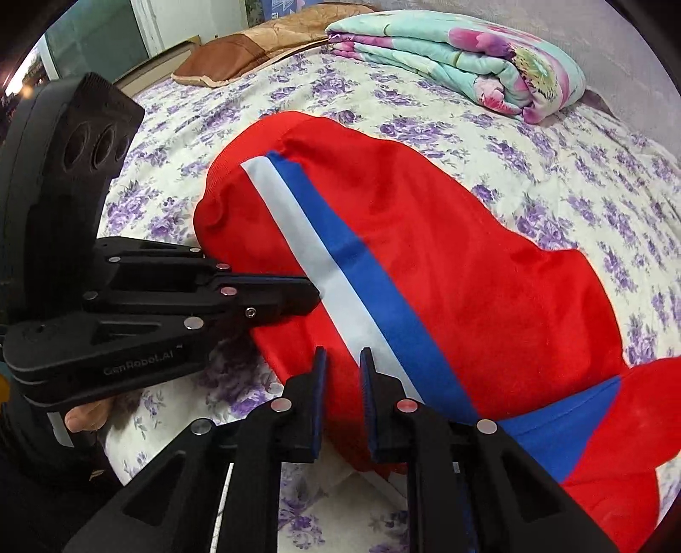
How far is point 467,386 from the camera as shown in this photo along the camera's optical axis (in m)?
0.11

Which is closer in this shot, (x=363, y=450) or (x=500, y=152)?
(x=363, y=450)

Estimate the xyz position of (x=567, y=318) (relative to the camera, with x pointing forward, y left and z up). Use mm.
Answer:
(112, -133, -17)

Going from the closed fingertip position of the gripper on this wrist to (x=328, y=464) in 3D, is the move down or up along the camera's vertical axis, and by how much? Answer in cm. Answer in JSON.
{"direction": "down", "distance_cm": 4.5}

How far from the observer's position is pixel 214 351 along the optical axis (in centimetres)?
12.9

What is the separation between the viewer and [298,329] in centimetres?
13.1

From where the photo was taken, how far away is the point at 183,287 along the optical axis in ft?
0.38

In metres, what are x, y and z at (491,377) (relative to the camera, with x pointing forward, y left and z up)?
(0.111, -0.075, -0.044)

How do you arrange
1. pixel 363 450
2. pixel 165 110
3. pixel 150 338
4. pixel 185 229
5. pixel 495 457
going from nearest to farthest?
pixel 495 457, pixel 150 338, pixel 363 450, pixel 185 229, pixel 165 110

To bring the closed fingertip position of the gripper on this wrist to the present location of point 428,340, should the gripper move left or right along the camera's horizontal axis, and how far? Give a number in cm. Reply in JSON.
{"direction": "right", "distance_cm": 4.2}

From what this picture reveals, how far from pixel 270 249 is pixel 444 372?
0.11m

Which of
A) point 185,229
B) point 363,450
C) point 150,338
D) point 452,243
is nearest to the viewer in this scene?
point 150,338

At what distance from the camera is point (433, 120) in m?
0.23

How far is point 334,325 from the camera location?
13.1cm

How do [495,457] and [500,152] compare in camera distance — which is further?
[500,152]

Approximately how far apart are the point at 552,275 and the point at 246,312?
0.596 feet

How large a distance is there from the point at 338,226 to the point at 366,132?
0.14 meters

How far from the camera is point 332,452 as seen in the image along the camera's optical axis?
0.347 ft

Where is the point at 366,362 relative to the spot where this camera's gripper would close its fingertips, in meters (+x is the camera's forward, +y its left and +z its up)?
(-0.021, -0.009, 0.006)

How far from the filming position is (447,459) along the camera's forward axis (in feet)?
0.17

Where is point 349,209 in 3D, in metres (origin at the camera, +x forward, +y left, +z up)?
(0.143, -0.004, 0.045)

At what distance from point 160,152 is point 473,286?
0.34 metres

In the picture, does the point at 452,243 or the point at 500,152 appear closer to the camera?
the point at 452,243

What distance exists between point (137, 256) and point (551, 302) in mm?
228

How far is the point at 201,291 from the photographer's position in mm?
101

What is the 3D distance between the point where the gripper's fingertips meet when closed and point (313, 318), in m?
0.03

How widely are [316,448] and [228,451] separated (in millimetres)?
27
